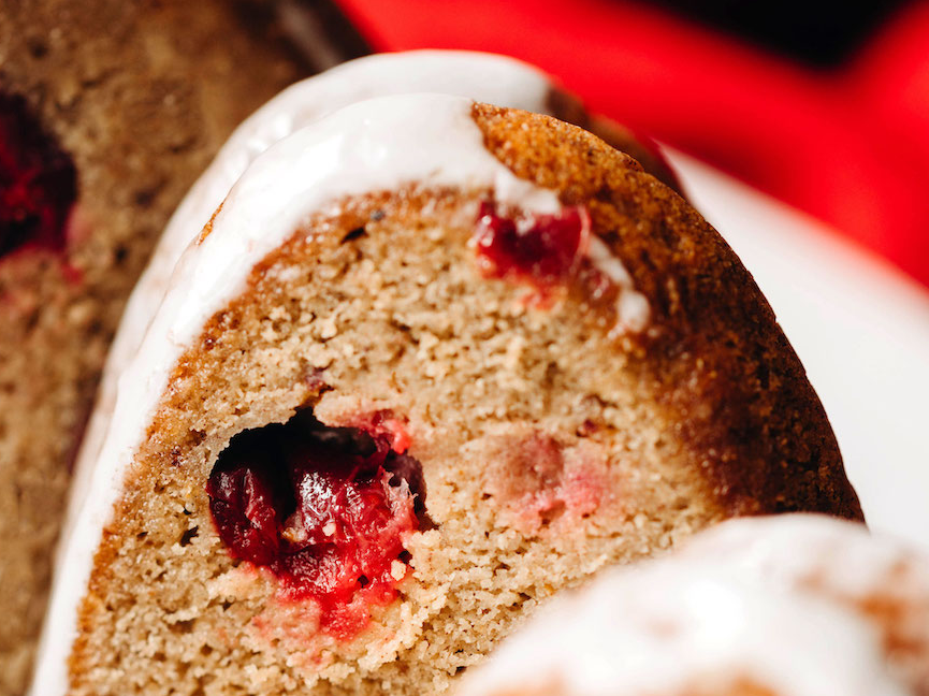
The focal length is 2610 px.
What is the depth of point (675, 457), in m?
0.203
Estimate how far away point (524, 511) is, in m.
0.210
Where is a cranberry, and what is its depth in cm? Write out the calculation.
Position in the image: (322, 510)
Opposite edges: (229, 445), (406, 574)
Span in the image = √((406 − 229)² + (574 − 445)²) = 219 px
Real span ≈ 1.8 cm
Distance = focal length × real span / span in the image = 2610 × 1.8 / 219 = 21.5 cm
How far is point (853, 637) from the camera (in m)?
0.176
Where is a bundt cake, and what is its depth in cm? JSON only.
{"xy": [367, 499], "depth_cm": 21.3}
